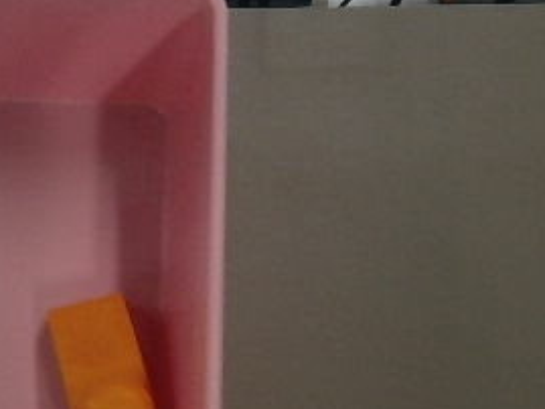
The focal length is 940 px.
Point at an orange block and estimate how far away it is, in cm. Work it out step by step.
Pixel: (94, 339)
Endpoints: (66, 389), (145, 369)
Size in pixels = sqrt((145 - 66)^2 + (389 - 369)^2) = 81 px
Real size: about 3.0 cm
Distance from the camera = focal length * real size / size in pixels = 940 * 3.0 / 81 = 34.8 cm
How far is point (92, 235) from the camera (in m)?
0.401
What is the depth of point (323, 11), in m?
0.436
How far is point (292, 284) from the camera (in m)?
0.404
